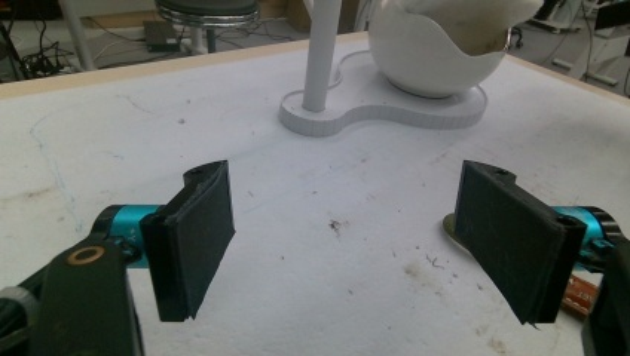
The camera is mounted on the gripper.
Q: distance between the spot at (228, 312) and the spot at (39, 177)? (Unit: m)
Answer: 0.150 meters
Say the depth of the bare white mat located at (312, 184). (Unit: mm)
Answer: 224 millimeters
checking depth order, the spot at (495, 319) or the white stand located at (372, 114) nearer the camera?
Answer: the spot at (495, 319)
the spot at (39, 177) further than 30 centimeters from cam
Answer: no
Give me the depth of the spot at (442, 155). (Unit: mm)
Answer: 275 millimeters
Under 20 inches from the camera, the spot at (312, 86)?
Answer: yes
